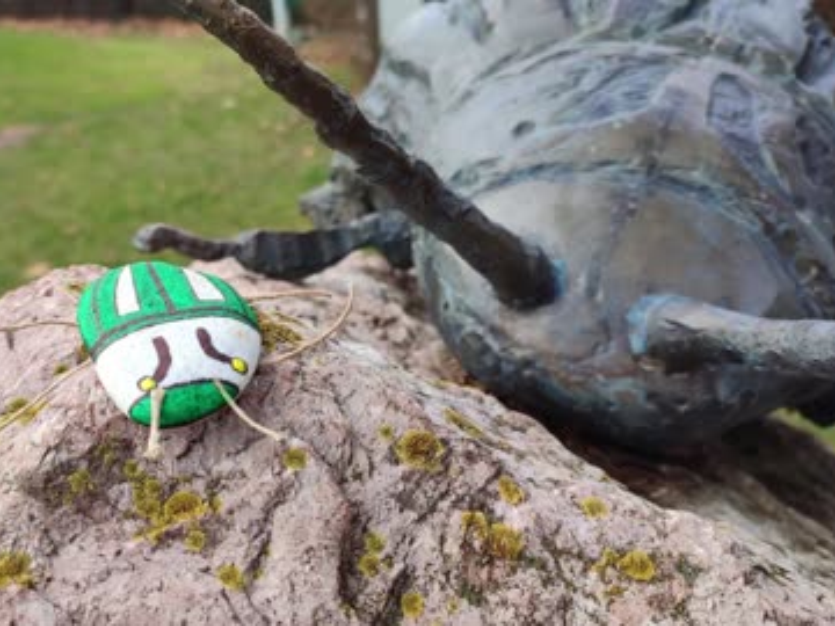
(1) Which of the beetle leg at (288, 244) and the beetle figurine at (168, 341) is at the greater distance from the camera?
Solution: the beetle leg
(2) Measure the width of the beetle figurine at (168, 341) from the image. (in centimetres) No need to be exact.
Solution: 6 cm
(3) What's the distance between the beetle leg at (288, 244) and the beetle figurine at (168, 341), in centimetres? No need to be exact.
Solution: 21 cm
